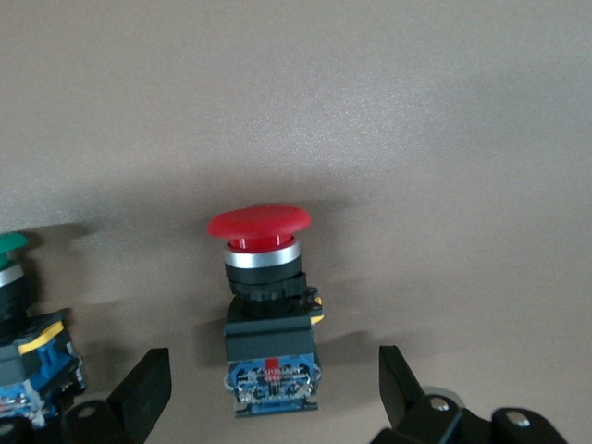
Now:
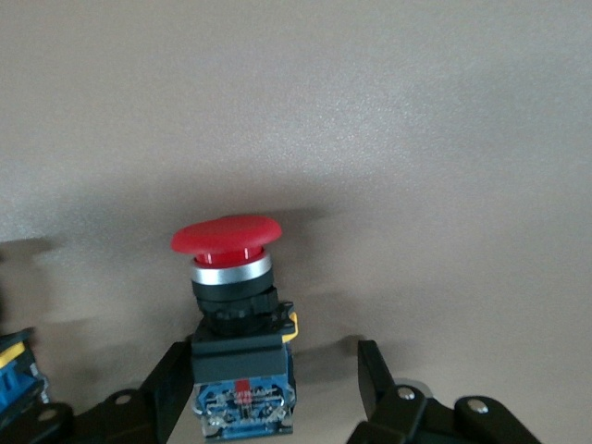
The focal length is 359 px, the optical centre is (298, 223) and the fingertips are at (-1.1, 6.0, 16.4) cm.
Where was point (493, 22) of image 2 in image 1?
[512, 25]
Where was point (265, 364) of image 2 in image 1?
[294, 343]
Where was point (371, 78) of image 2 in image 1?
[395, 76]
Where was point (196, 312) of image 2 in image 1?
[225, 295]
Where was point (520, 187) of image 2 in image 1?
[533, 182]
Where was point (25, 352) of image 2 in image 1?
[63, 331]
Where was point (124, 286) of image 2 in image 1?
[156, 270]
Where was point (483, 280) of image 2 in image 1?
[495, 271]
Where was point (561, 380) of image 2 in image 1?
[566, 366]
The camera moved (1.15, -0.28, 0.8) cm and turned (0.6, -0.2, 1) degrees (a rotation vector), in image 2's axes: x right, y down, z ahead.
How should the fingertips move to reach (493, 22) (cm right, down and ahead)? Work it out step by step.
Match in image 1: (512, 25)
Lens distortion: small
With the camera's turn undone = (512, 25) rotated by (-0.6, 0.2, -1) degrees = (509, 26)
Disparity in x = 509 - 493 = 16 px
Pixels from centre = 509 - 298 = 211 px
Depth = (focal length * move right - pixels from centre * move ahead) / disparity = (359 * 1.15 - 211 * 0.8) / 16 = (412.85 - 168.8) / 16 = 244.05 / 16 = 15.3 cm
Right of the camera: about 8.5 cm
Down from the camera: about -8.7 cm
Offset = (right, down, depth) - fingertips = (8.5, -8.7, 15.3) - (-1.1, 6.0, 16.4) = (9.6, -14.7, -1.1) cm
Would closing now pinch that exact spot? no
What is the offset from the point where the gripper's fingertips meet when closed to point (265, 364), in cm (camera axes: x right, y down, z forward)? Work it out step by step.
Match in image 1: (294, 343)
Lens distortion: small
With the camera's turn undone = (294, 343) rotated by (-0.6, 0.2, -1) degrees = (297, 347)
Disparity in x = 297 - 265 = 32 px
Pixels from centre = 297 - 298 = -1 px
Depth = (focal length * move right - pixels from centre * move ahead) / disparity = (359 * 1.15 - (-1) * 0.8) / 32 = (412.85 - (-0.8)) / 32 = 413.65 / 32 = 12.9 cm
Right of the camera = (x - centre x) * depth / focal length = (265 - 298) * 12.9 / 359 = -1.2 cm
Down from the camera = (y - centre y) * depth / focal length = (364 - 223) * 12.9 / 359 = 5.1 cm
Offset = (right, down, depth) - fingertips = (-1.2, 5.1, 12.9) - (-1.1, 6.0, 16.4) = (-0.1, -0.9, -3.5) cm
Would closing now pinch that exact spot? maybe
